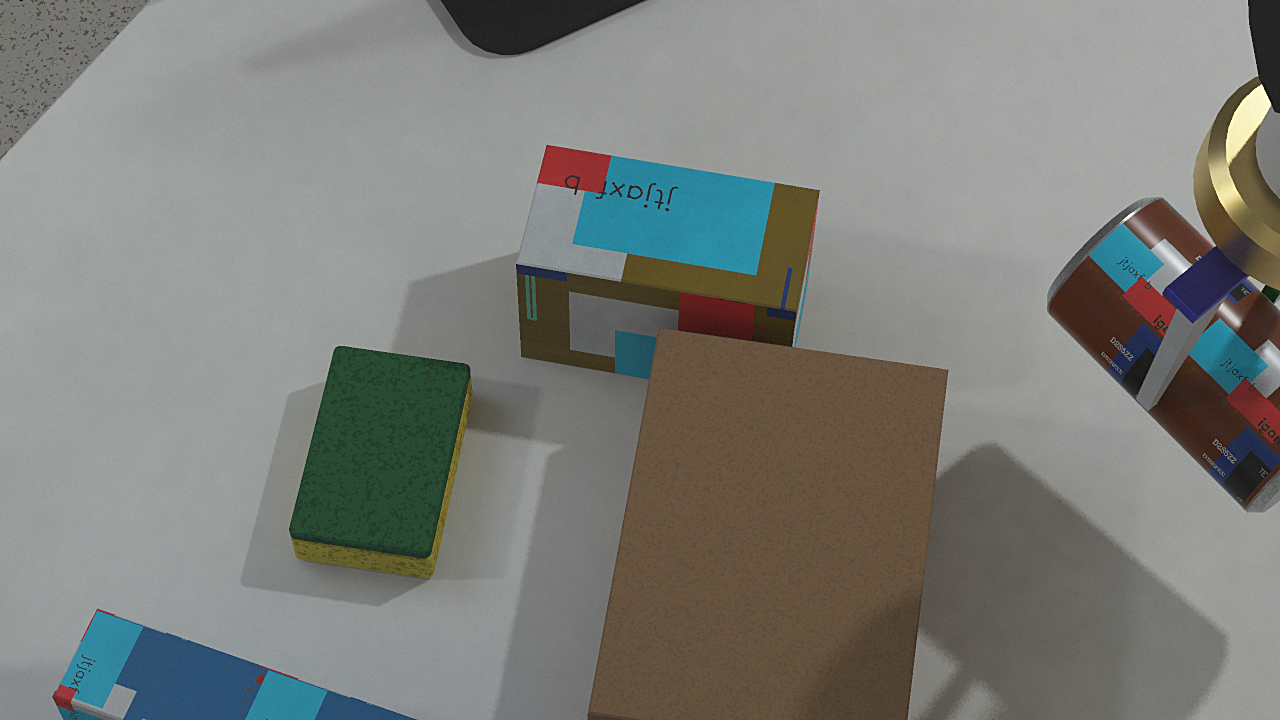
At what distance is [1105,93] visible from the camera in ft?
4.106

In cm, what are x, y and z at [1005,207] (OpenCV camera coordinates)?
(17.2, -7.2, 121.8)

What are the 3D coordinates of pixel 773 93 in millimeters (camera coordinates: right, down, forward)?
(65, -129, 1249)

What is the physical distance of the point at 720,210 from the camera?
1.118 metres

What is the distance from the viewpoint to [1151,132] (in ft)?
4.069

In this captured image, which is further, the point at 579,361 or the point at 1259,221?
the point at 579,361

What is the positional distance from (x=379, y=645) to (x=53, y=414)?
0.617 ft

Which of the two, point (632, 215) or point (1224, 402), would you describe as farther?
point (632, 215)

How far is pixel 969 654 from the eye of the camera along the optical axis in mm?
1104

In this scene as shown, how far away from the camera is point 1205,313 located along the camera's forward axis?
3.048 ft

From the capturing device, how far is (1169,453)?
1153mm

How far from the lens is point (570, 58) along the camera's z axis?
1.258 m

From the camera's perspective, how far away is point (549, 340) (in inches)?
45.49

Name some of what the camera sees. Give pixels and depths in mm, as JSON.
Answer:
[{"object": "box", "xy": [657, 259], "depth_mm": 1105}]

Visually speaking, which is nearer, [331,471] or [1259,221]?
[1259,221]

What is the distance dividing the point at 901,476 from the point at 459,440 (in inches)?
7.89

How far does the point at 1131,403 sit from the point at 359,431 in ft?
1.137

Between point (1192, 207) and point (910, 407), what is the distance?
0.718 feet
